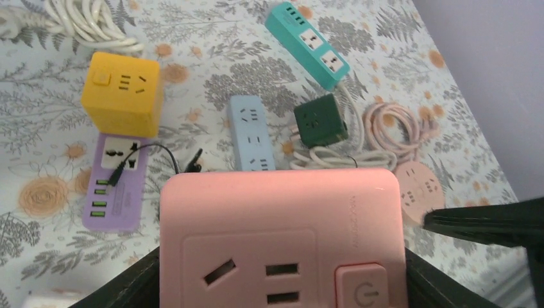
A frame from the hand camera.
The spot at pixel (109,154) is 30 millimeters above the tabletop.
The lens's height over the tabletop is 344 millimeters.
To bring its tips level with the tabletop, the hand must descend 250 millimeters.
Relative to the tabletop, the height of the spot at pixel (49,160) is 0 millimeters.
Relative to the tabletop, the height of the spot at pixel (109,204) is 31 millimeters.
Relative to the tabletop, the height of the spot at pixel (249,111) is 27 millimeters.
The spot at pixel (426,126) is 24 millimeters above the tabletop.
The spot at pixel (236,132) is 27 millimeters above the tabletop.
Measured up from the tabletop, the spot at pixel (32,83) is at 0 millimeters.
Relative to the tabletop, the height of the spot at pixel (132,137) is 29 millimeters.
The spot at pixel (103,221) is 30 millimeters above the tabletop.
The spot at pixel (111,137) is 30 millimeters above the tabletop.
